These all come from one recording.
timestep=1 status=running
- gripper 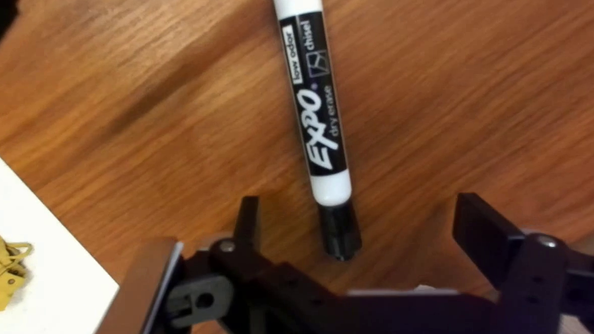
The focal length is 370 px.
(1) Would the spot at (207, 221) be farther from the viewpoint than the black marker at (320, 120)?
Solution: Yes
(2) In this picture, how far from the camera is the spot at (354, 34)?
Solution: 14.9 cm
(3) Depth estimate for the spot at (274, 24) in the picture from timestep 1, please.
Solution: 14.8 cm
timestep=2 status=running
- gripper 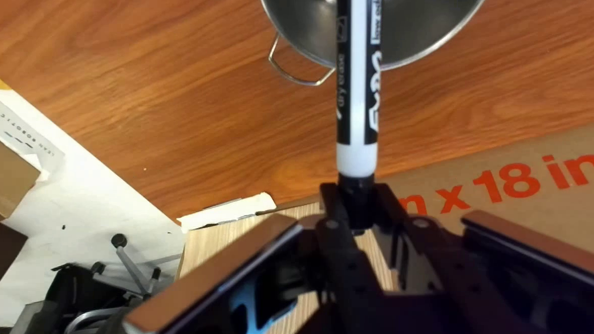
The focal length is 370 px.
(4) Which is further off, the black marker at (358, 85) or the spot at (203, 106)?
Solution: The spot at (203, 106)
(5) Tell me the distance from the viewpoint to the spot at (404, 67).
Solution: 24.6 cm
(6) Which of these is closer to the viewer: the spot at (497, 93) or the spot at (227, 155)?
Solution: The spot at (497, 93)
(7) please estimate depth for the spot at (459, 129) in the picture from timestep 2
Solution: 28.0 cm
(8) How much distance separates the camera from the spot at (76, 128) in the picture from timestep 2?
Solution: 31.0 cm
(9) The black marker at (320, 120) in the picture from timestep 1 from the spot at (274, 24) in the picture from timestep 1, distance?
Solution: 4.2 cm
